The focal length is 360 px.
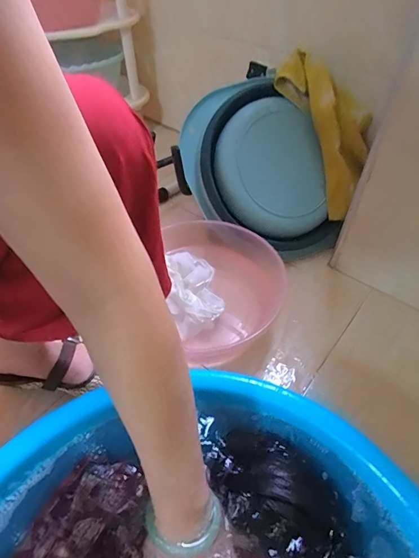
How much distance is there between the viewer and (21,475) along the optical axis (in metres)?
0.37

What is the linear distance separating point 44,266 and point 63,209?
4.7cm

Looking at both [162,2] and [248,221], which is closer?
[248,221]

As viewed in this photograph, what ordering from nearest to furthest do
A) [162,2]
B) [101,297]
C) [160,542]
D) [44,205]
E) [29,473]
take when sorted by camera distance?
[44,205], [101,297], [160,542], [29,473], [162,2]

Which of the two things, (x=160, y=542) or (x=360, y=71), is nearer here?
(x=160, y=542)

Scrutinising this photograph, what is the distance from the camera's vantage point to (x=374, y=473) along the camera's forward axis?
13.75 inches

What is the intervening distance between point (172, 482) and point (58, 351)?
1.072ft

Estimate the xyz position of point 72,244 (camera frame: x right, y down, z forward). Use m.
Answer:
(-0.077, -0.019, 0.200)

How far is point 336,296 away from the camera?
0.71m

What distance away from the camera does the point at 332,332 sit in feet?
2.13

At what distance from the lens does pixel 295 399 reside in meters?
0.39

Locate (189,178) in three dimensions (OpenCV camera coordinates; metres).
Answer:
(-0.039, -0.196, 0.692)

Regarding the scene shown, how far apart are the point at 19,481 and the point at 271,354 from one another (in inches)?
15.93

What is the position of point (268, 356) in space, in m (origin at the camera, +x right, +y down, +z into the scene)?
(0.104, 0.136, 0.622)

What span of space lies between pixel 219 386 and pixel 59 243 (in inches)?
10.80

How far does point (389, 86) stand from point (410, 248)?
0.31 m

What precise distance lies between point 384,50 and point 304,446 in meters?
0.65

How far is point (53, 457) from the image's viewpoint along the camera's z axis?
1.247ft

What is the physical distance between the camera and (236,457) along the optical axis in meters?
0.38

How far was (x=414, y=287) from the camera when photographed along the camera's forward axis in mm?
676

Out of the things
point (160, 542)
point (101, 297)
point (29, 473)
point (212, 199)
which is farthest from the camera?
point (212, 199)

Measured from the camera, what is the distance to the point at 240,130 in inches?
28.00

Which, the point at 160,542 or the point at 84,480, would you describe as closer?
the point at 160,542
